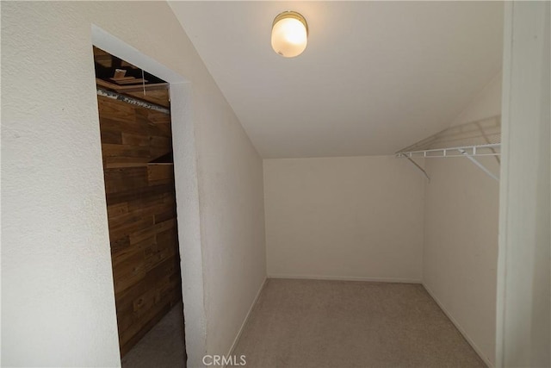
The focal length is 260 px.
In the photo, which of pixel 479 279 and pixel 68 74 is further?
pixel 479 279

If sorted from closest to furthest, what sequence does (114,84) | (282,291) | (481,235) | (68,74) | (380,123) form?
(68,74) < (114,84) < (481,235) < (380,123) < (282,291)

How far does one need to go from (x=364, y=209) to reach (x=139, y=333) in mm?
2749

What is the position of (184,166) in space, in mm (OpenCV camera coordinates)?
(-530, -100, 1503)

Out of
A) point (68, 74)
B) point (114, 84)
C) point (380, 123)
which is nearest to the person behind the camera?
point (68, 74)

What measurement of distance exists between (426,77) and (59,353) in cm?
225

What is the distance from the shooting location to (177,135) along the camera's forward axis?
1479 millimetres

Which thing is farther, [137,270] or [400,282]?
[400,282]

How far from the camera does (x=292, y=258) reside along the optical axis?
349cm

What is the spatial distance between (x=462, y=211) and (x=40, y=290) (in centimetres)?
278

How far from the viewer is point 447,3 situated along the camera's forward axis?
1.27 metres

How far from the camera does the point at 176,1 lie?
49.1 inches

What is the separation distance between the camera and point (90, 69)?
2.63ft

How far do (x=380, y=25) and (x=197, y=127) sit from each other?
1161 millimetres

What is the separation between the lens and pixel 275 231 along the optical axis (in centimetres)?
351

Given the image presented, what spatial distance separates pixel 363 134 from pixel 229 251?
67.9 inches

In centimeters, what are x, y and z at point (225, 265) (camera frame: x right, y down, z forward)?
(-39, 62, 199)

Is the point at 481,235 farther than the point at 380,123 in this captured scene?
No

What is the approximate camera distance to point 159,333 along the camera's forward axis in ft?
7.67

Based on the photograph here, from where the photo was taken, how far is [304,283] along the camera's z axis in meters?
3.35

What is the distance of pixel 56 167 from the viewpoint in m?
0.69

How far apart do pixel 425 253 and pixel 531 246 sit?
3.09 m

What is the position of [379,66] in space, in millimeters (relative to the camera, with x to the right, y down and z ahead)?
(667, -753, 1657)
